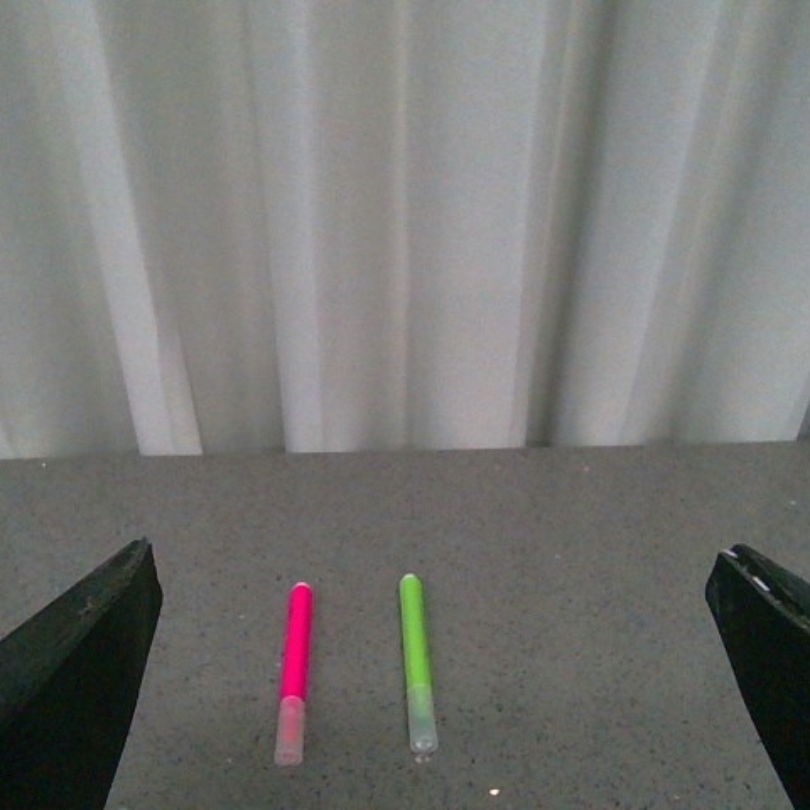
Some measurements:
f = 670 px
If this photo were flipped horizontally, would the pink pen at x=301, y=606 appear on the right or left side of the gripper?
right
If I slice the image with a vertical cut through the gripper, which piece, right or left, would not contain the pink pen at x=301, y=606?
right
